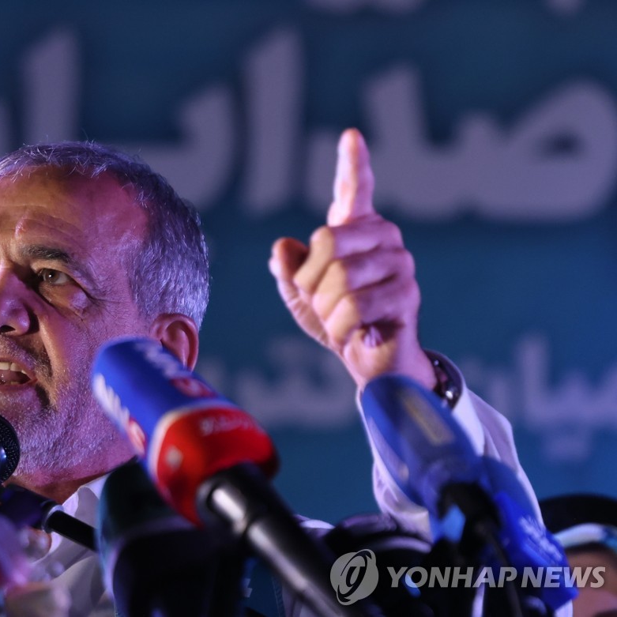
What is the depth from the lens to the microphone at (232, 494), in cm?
339.3
